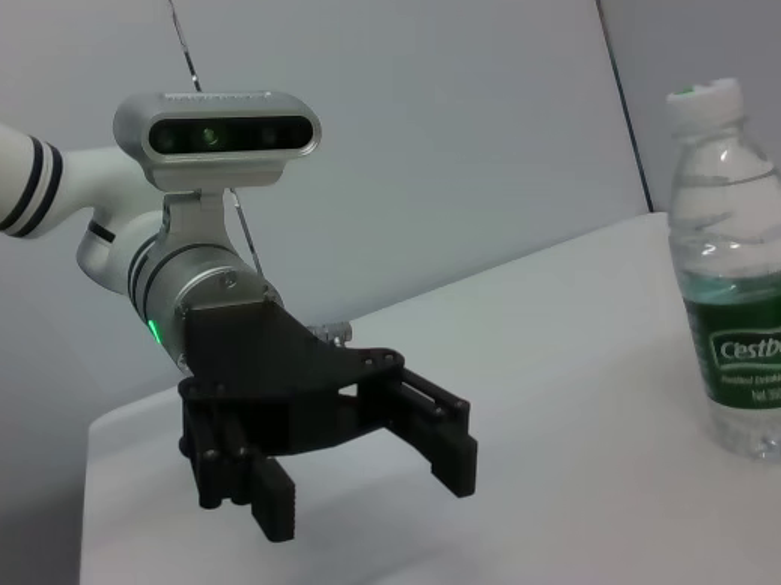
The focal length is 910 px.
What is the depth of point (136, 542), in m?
0.550
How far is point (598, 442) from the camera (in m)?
0.495
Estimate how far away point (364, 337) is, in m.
0.808
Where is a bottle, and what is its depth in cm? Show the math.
Pixel: (729, 215)
Edges: (729, 80), (729, 448)
Apparent size = 448 − 80 = 368 px
Real size ≈ 17.7 cm
Distance from the camera = focal length × real size ÷ apparent size = 910 × 17.7 ÷ 368 = 43.8 cm
